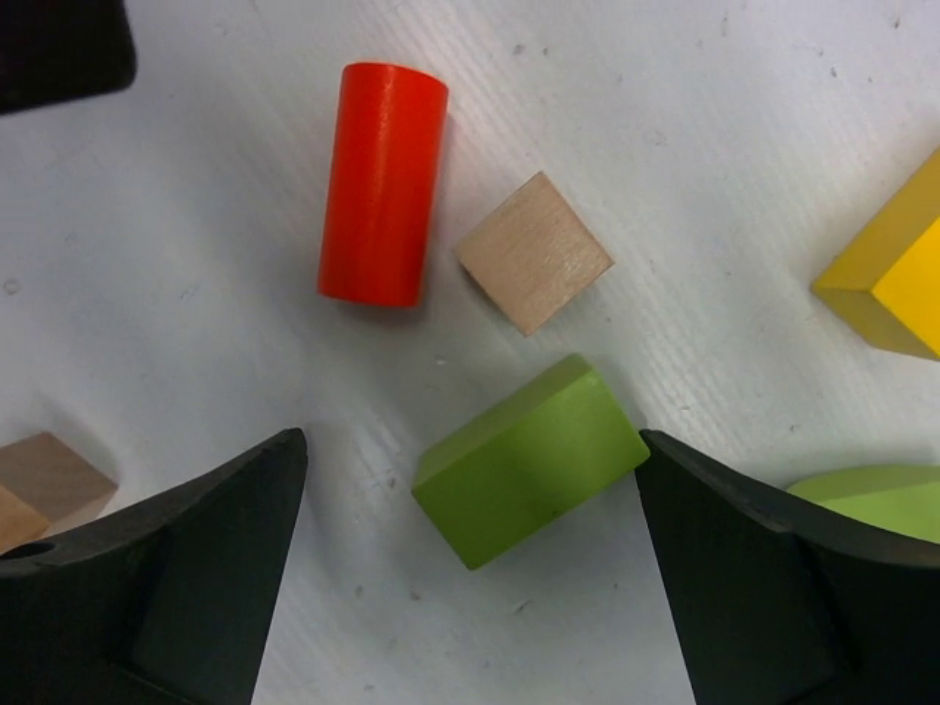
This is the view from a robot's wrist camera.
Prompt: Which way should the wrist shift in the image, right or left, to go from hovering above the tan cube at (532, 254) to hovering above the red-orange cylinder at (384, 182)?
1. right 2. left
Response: 2

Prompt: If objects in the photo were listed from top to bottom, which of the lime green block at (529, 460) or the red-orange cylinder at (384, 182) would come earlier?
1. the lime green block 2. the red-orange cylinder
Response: 2

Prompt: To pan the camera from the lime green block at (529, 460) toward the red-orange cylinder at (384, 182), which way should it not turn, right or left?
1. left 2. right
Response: 2

